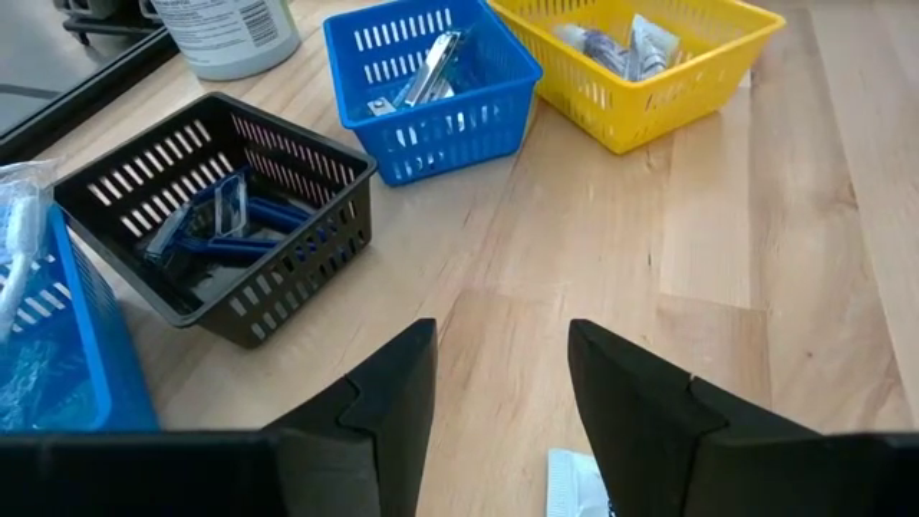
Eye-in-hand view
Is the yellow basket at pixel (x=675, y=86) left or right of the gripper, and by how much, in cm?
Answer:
right 10.7 centimetres
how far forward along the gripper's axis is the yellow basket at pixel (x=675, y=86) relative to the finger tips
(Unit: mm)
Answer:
179 millimetres
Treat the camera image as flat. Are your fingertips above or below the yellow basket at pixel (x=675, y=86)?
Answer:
below
